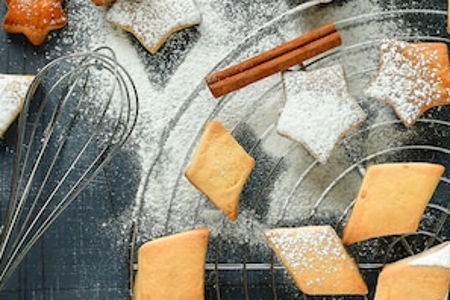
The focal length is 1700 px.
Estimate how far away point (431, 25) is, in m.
0.970
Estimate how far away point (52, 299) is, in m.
0.969
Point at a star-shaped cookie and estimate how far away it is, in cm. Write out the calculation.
Position in the image: (318, 109)
Endpoints: (315, 70), (321, 161)
Span in the image = √((321 − 315)² + (161 − 70)²) = 91 px
Physical span ≈ 5.1 cm
Depth = focal length × physical span / span in the image = 1700 × 5.1 / 91 = 95.3 cm
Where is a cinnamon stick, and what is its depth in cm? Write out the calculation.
Position in the image: (273, 61)
Endpoints: (208, 88), (338, 32)
Span in the image = √((338 − 208)² + (88 − 32)²) = 142 px
Physical span ≈ 8.0 cm
Depth = focal length × physical span / span in the image = 1700 × 8.0 / 142 = 95.8 cm
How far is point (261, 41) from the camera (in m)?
0.970
